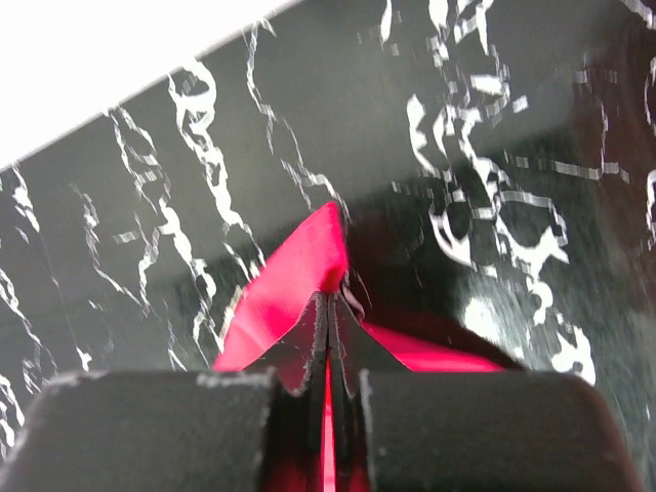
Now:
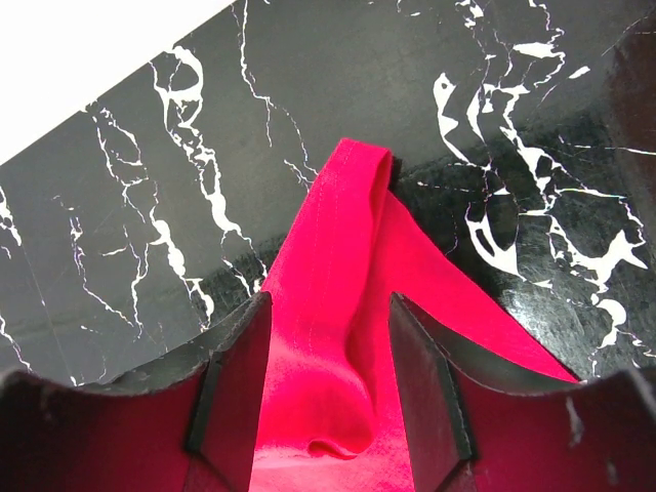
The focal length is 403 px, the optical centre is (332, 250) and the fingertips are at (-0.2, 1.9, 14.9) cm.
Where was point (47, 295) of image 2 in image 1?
[61, 276]
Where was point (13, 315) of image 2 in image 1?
[26, 295]
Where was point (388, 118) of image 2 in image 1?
[371, 133]
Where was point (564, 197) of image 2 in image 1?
[507, 205]
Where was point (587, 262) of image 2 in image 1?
[525, 257]
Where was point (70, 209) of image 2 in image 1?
[88, 200]
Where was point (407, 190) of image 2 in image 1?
[384, 194]
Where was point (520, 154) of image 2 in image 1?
[474, 169]
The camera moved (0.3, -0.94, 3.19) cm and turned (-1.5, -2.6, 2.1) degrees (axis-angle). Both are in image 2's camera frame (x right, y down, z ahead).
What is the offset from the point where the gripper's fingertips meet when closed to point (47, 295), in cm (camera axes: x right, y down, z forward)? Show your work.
Same point in image 1: (61, 276)
Lens distortion: small
Without the rotation = (61, 276) rotated by (1.5, 2.6, -2.1) degrees = (88, 274)
Disparity in x = 88 − 47 = 41 px
Pixels from centre = 88 − 332 = -244 px
Depth = (focal length × move right − pixels from centre × move ahead) / disparity = (403 × 0.3 − (-244) × 3.19) / 41 = (120.9 − (-778.36)) / 41 = 899.26 / 41 = 21.9 cm
Right of the camera ≈ -15.7 cm
Down from the camera ≈ 2.5 cm
Offset = (right, down, depth) − fingertips = (-15.7, 2.5, 21.9) − (-0.2, 1.9, 14.9) = (-15.5, 0.6, 7.0) cm
Would closing now pinch that exact spot? no
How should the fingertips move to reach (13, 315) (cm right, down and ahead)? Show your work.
Same point in image 1: (26, 295)
Lens distortion: small
Without the rotation = (26, 295) rotated by (1.5, 2.6, -2.1) degrees = (56, 294)
Disparity in x = 56 − 13 = 43 px
Pixels from centre = 56 − 332 = -276 px
Depth = (focal length × move right − pixels from centre × move ahead) / disparity = (403 × 0.3 − (-276) × 3.19) / 43 = (120.9 − (-880.44)) / 43 = 1001.34 / 43 = 23.3 cm
Right of the camera ≈ -18.7 cm
Down from the camera ≈ 3.8 cm
Offset = (right, down, depth) − fingertips = (-18.7, 3.8, 23.3) − (-0.2, 1.9, 14.9) = (-18.5, 1.9, 8.4) cm
Would closing now pinch that exact spot? no
